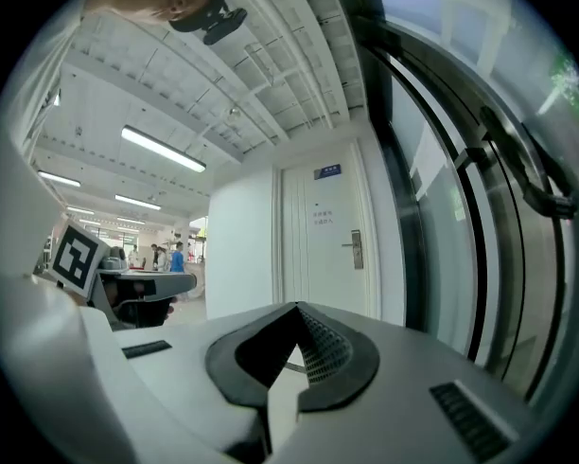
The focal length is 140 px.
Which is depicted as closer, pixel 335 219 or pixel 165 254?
pixel 335 219

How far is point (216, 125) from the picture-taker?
1561 millimetres

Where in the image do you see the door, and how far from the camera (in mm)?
(324,237), 1293 mm

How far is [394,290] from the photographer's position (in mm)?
887

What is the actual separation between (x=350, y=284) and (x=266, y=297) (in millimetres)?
890

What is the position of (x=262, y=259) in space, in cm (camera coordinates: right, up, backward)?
(-30.3, -31.2, -156.7)

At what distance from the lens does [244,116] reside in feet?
4.331

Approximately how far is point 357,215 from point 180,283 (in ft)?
4.136

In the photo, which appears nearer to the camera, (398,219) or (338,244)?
(398,219)

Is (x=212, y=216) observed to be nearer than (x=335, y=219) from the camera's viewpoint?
No

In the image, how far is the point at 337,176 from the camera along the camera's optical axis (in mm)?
1310

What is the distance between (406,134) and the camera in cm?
67.6

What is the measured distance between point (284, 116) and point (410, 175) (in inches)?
61.07

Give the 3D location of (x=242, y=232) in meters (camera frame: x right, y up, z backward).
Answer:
(-0.605, -0.006, -1.802)

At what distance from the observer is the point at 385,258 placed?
3.161 ft

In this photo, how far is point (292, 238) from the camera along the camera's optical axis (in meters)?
1.463

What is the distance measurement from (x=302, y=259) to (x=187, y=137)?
2.277 m

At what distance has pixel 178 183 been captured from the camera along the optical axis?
2831 mm
